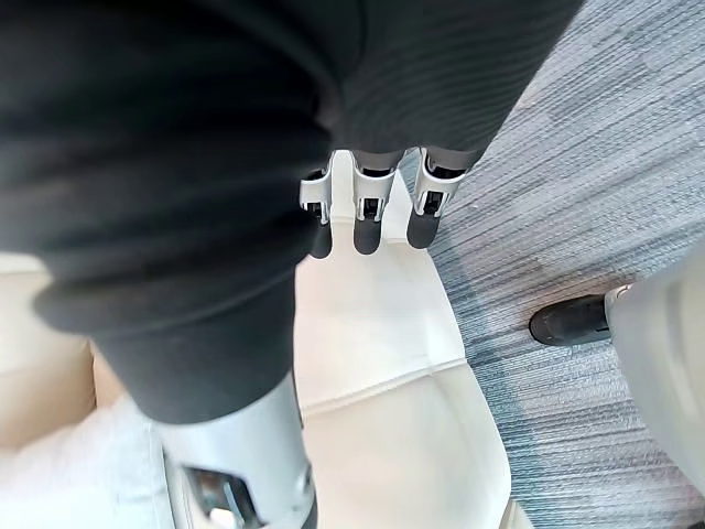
Is the camera closer to the surface at (221, 507) than to the surface at (683, 233)? Answer in JSON.
Answer:
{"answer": true}
Is the camera closer to the surface at (153, 55) than to the surface at (506, 52)? Answer in JSON.
Answer:
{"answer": true}
Is the camera closer to the surface at (286, 367) than to the surface at (95, 493)? Answer in JSON.
Answer:
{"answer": true}
So how far away from us is the surface at (582, 442) in this picture (centimeters)? Answer in JSON.
Answer:
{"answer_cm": 48.9}
How far are the surface at (506, 52) and the surface at (286, 367) from each other (centimeters)? Answer in JSON.
Answer:
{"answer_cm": 7.6}
